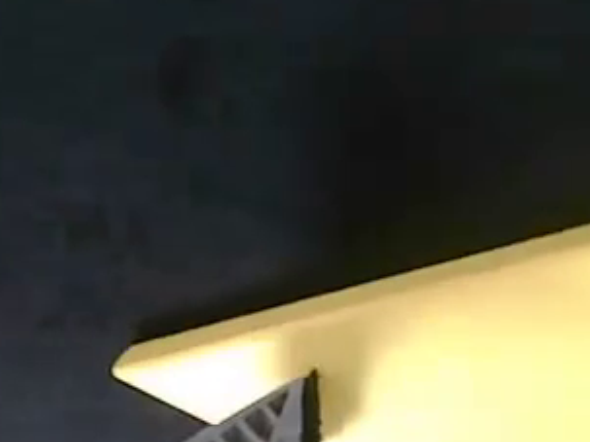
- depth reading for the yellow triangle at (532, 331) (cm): 11.7
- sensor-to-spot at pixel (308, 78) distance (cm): 11.6
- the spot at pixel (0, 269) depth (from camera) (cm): 13.4
